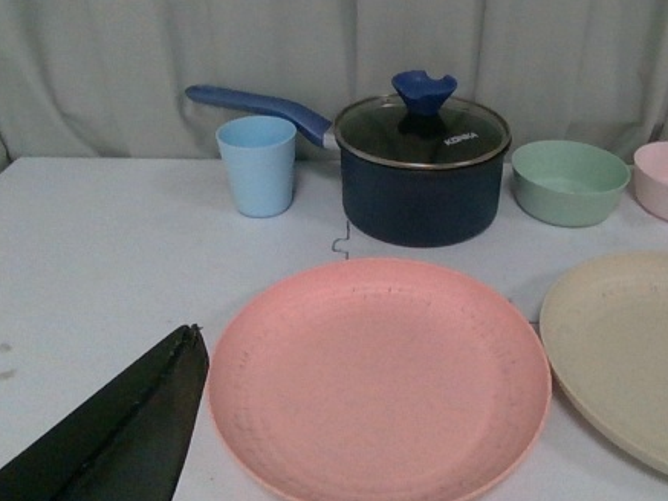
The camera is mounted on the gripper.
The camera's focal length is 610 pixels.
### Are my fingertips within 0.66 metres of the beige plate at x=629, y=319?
Yes

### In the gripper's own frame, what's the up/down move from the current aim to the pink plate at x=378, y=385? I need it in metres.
0.257 metres down

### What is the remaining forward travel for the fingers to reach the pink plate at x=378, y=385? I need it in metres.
About 0.231 metres

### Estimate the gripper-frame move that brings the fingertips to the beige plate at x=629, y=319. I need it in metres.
0.183 metres right, 0.250 metres down, 0.291 metres forward

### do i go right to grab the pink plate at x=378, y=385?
No

